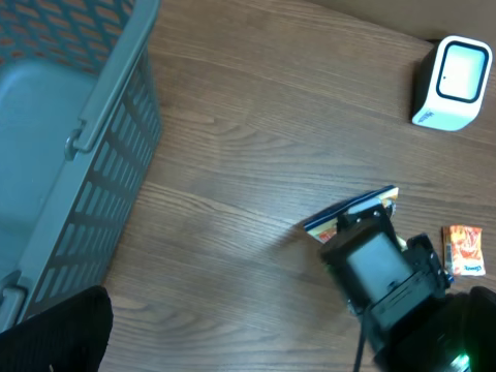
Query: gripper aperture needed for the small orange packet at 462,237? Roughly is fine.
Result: approximately 54 mm
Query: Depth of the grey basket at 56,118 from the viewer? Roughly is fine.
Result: approximately 473 mm
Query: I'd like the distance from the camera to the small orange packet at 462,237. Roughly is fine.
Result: approximately 511 mm
